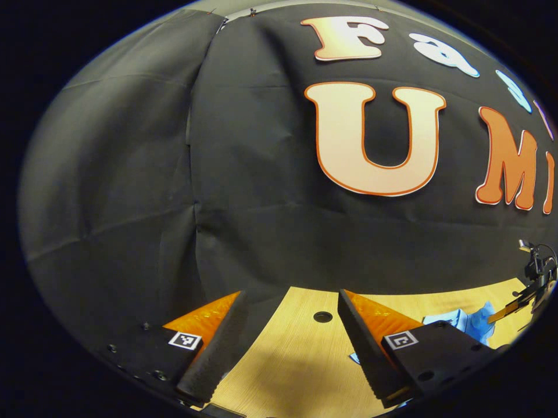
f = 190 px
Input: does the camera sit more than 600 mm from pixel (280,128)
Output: no
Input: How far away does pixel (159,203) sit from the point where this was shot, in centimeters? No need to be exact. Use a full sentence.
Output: Pixel (159,203) is at a depth of 37 cm.
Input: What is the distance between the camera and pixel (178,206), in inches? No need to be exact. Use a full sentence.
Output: Pixel (178,206) has a depth from the camera of 16 in.
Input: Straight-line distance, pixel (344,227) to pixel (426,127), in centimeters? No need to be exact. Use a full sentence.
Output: The distance separating pixel (344,227) and pixel (426,127) is roughly 37 cm.
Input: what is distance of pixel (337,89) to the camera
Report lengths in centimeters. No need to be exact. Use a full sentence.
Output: In camera coordinates, pixel (337,89) has a depth of 35 cm.
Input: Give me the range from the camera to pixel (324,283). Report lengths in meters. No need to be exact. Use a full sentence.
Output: Pixel (324,283) appears at a camera distance of 0.56 m.
